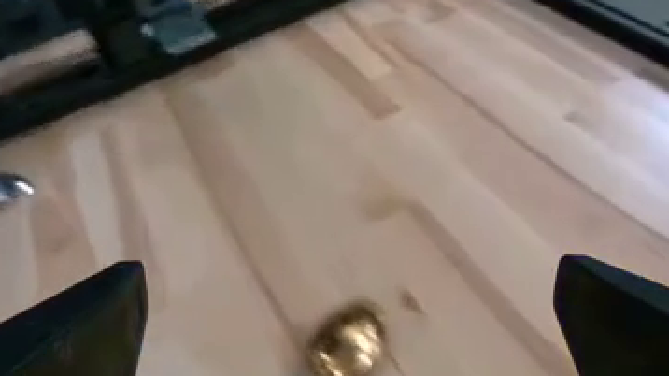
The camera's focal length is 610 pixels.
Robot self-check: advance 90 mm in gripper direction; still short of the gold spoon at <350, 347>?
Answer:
Yes.
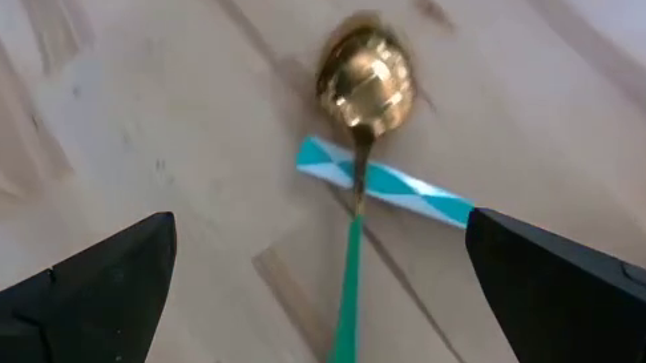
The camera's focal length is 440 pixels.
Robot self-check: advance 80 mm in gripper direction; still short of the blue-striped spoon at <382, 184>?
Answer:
No.
